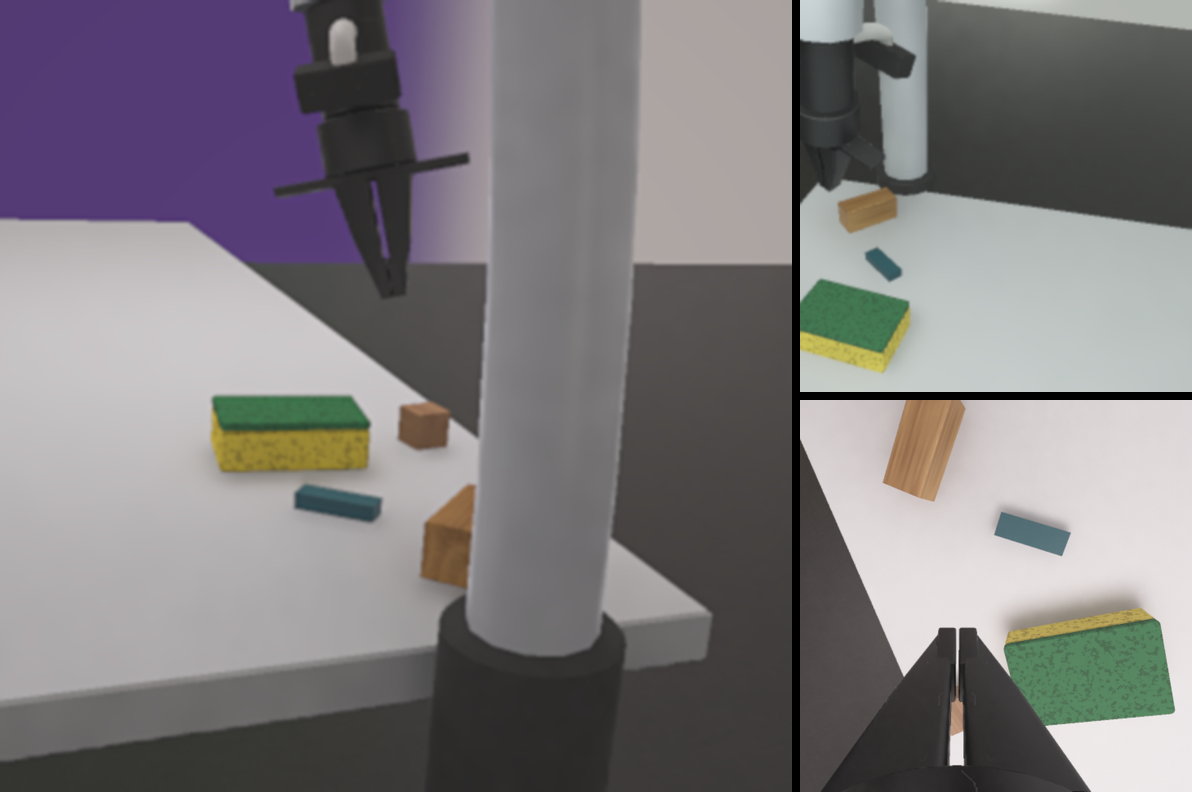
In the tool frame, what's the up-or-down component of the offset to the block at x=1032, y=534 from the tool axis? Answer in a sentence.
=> The TCP, moving up or down in the tool frame to center on the block at x=1032, y=534, needs to go 0.025 metres up.
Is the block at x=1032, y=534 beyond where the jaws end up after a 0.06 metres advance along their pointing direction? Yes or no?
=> Yes.
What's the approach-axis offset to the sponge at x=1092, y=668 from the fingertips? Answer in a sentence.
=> The fingertips would draw level with the sponge at x=1092, y=668 after a forward move of 0.066 metres.
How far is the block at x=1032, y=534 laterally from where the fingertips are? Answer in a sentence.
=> The left/right gap between the gripper fingers and the block at x=1032, y=534 measures 0.055 metres right.
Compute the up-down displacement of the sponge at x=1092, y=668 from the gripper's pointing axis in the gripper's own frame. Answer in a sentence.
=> For the arm to point straight at the sponge at x=1092, y=668, its up/down shift in the gripper's own frame is 0.059 metres down.
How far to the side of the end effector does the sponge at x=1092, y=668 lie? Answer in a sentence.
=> Measured sideways from the fingers, the position of the sponge at x=1092, y=668 is 0.093 metres right.
